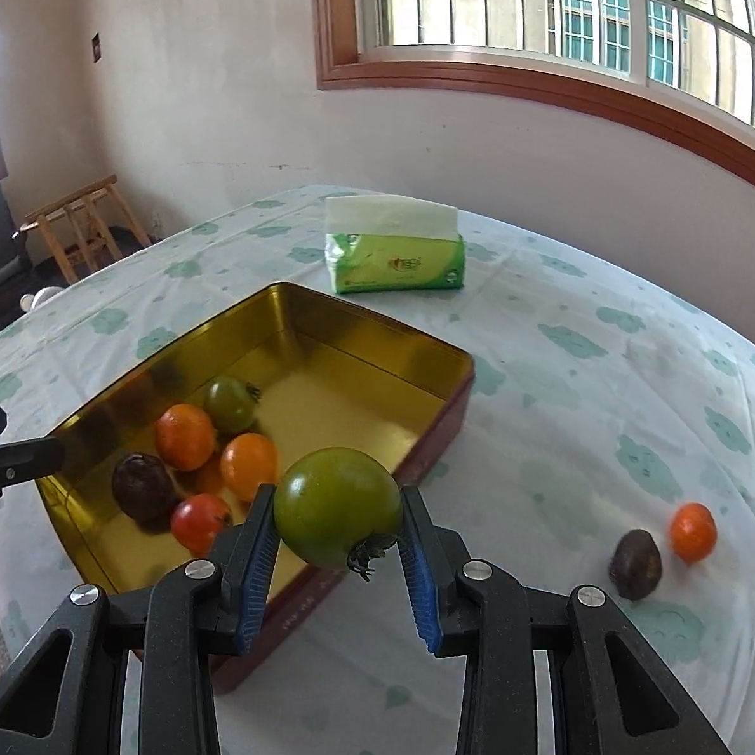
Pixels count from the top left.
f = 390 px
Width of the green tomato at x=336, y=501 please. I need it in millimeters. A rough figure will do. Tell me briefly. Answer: About 35 mm across.
